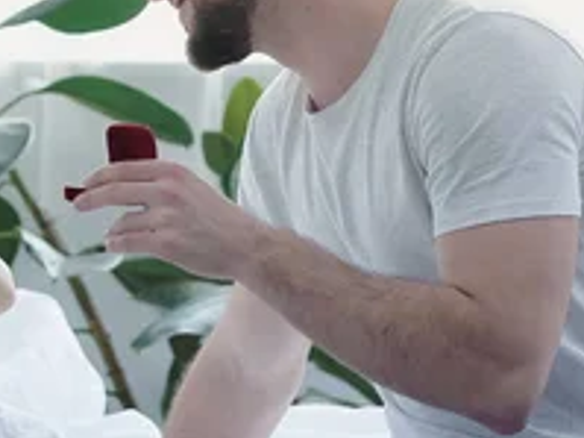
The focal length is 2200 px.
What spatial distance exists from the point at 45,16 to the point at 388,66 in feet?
4.67

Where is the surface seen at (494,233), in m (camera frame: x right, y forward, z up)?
(0.17, 1.82, -0.01)

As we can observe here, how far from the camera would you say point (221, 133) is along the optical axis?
136 inches

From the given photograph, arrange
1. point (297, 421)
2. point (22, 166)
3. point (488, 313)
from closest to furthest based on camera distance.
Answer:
1. point (488, 313)
2. point (297, 421)
3. point (22, 166)

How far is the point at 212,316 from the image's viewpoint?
3.28 metres

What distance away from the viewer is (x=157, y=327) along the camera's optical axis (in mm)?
3281

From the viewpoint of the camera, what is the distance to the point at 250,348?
7.27 feet

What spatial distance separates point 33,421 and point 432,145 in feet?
1.51

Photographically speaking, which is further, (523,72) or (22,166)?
(22,166)

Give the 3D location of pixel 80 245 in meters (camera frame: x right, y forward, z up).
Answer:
(-0.35, 3.69, -0.04)

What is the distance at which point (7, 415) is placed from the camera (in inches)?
79.3

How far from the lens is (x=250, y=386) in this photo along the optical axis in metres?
2.22

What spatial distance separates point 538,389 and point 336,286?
189 millimetres

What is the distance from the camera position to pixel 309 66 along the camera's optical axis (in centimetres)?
208

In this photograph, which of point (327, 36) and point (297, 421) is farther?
point (297, 421)

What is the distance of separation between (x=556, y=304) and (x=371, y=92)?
30 centimetres

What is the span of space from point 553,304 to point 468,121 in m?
0.17

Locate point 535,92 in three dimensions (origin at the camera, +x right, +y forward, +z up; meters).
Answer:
(0.21, 1.87, 0.11)

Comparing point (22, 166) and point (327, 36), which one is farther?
point (22, 166)

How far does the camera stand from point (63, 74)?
365cm

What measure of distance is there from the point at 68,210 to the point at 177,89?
0.27 m

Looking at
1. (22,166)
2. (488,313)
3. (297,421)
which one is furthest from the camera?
(22,166)

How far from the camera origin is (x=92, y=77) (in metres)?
3.40
